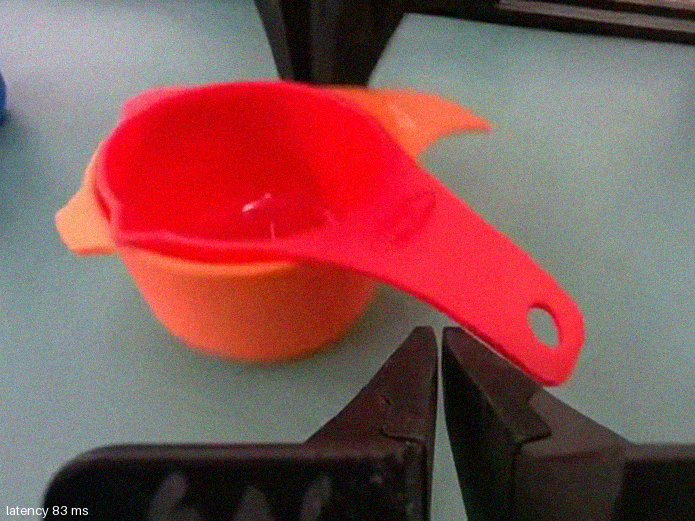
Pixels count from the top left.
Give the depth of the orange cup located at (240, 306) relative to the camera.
Roughly 11.5 cm.

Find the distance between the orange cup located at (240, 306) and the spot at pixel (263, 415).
Roughly 4.2 cm.

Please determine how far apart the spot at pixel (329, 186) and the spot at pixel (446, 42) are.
Roughly 21.6 cm.

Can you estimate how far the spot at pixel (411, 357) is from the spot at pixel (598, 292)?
Roughly 11.9 cm.

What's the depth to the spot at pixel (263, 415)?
Roughly 13.9 cm.

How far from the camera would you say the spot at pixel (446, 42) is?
Roughly 31.3 cm.

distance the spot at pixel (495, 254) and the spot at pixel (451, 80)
Roughly 20.1 cm.

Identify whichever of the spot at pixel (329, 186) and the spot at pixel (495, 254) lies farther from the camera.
The spot at pixel (329, 186).

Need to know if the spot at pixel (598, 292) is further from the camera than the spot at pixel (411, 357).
Yep.

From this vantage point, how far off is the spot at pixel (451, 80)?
Roughly 27.8 cm.

